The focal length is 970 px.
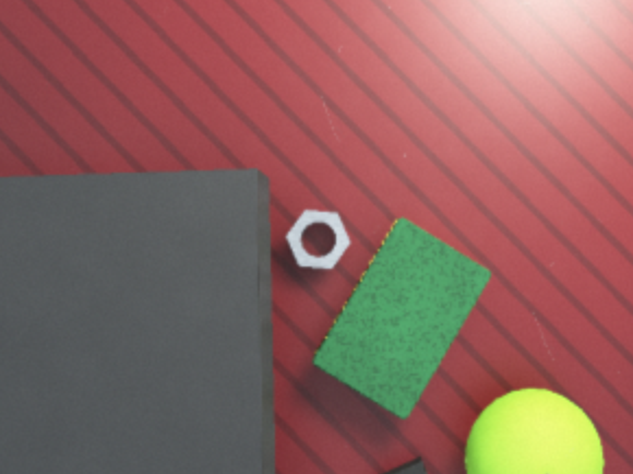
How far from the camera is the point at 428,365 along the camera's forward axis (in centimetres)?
55.4

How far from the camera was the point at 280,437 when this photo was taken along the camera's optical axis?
0.584 m

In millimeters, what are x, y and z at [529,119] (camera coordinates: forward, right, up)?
(579, 130, 71)

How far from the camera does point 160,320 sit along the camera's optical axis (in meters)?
0.500

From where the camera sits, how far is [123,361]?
0.501 meters

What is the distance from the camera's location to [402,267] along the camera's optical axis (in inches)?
21.83

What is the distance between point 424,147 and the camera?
22.87 inches

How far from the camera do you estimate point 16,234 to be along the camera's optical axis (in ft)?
1.647

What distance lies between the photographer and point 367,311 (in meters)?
0.555

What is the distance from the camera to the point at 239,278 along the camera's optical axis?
1.638 ft
